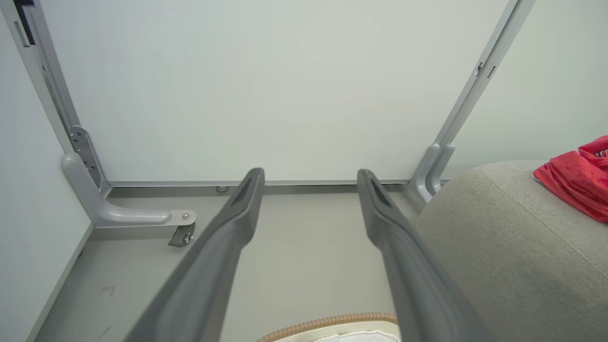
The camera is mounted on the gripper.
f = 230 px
Which one is more distant from the lens: the spot at x=478, y=153 or the spot at x=406, y=327?
spot at x=478, y=153
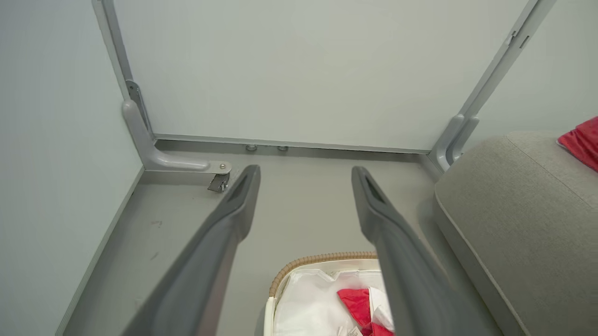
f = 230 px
Which one is more distant from the lens: the spot at x=94, y=107 or the spot at x=330, y=45?
spot at x=330, y=45
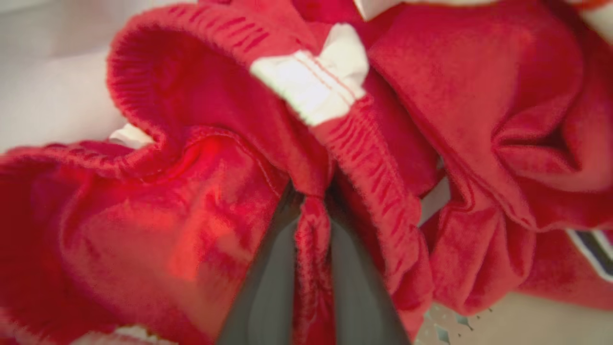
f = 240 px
Which one is more distant from the lens: the spot at x=523, y=328 or the spot at x=90, y=85?
spot at x=90, y=85
